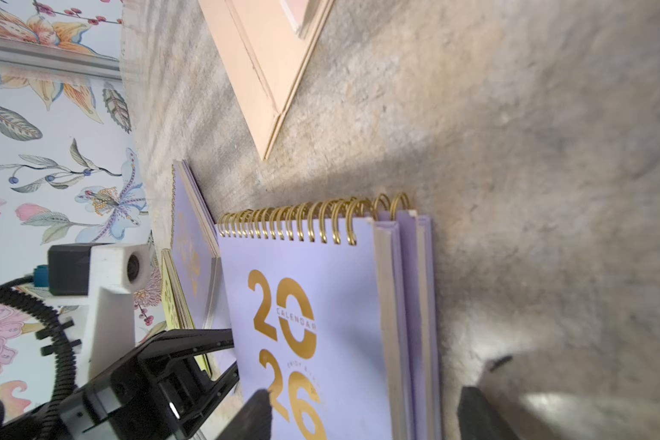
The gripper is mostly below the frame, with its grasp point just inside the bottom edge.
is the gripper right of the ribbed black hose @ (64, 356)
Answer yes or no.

Yes.

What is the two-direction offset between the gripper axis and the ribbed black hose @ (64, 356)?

Left 199 mm, then down 60 mm.

